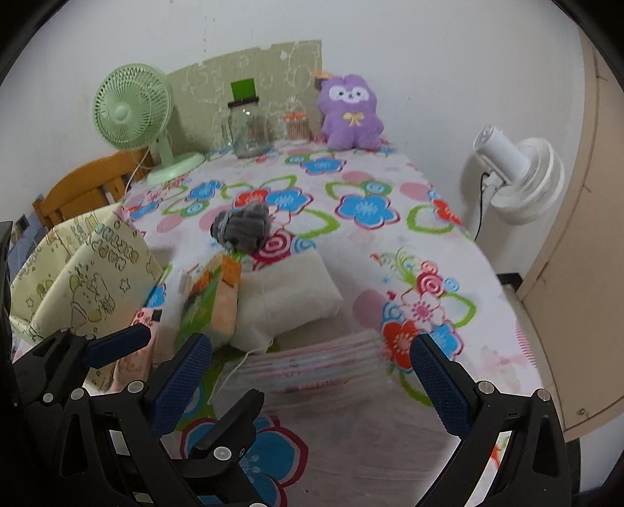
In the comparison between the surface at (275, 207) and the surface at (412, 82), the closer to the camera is the surface at (275, 207).
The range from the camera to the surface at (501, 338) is 14.9 centimetres.
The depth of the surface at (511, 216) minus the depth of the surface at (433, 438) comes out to 34.8 centimetres.
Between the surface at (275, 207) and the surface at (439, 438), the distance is 31.3 centimetres.
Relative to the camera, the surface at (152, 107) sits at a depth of 33.4 centimetres.
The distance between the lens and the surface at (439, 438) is 10.9 centimetres.
